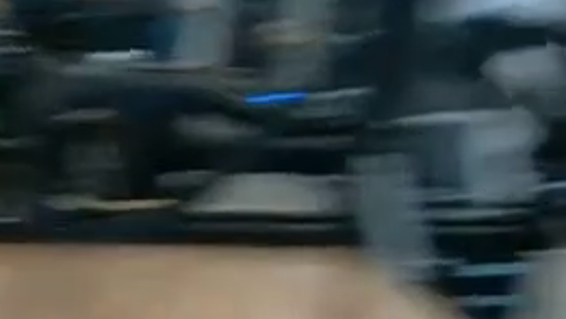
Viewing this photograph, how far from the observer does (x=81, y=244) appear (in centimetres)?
67.9

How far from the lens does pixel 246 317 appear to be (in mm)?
575

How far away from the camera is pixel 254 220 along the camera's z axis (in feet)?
2.527

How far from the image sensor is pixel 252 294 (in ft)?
2.046

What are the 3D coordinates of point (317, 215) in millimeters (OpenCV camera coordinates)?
(35, 63, 792)

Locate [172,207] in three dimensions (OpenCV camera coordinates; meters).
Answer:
(-0.122, 0.052, 0.770)

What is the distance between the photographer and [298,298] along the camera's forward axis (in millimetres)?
629

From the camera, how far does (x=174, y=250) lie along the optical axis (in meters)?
0.698

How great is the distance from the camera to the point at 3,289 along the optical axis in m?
0.549

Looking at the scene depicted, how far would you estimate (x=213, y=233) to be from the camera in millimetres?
744

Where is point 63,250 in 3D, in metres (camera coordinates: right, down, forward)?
(-0.211, 0.087, 0.652)

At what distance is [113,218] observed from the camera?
0.752 meters
